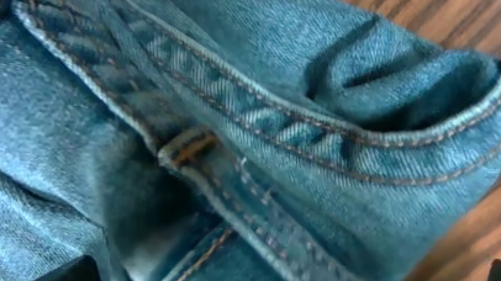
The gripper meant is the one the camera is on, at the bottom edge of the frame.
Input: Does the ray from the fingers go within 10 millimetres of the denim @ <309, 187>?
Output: Nope
